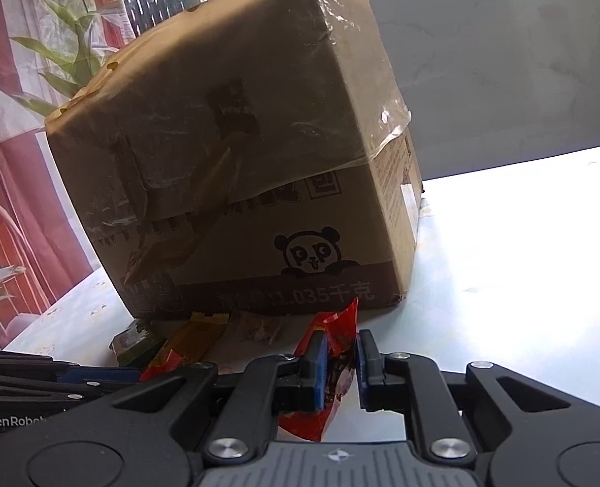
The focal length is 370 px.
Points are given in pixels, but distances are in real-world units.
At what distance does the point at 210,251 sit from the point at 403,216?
0.146 m

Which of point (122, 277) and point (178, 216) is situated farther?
point (122, 277)

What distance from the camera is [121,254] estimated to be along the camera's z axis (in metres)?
0.329

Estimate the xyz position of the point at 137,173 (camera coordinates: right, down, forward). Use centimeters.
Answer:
(-12.5, -5.3, 26.8)

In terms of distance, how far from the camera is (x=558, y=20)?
1.048 metres

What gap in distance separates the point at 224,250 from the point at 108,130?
5.22 inches

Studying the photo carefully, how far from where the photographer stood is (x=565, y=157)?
37.6 cm

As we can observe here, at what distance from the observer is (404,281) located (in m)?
0.246

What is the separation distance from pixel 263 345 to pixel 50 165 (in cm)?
63.9

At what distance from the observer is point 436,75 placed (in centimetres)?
129.7

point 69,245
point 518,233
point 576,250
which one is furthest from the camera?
point 69,245

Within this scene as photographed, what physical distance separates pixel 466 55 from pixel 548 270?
134.7 centimetres

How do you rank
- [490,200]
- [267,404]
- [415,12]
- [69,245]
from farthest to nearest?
[415,12] > [69,245] > [490,200] > [267,404]

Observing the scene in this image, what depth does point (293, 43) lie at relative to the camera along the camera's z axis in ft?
0.603

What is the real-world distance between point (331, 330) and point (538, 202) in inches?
10.83

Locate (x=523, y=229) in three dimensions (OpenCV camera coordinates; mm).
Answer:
(180, -12, 270)

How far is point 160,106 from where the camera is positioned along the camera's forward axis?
230 millimetres

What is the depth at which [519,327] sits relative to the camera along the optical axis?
180mm

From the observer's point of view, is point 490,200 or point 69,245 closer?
point 490,200

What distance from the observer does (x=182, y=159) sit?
0.246 metres

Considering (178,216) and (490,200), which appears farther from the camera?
(490,200)

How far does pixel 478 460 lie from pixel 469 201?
345 mm

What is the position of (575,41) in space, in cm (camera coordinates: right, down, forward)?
(108.3, -83.2, 106.2)
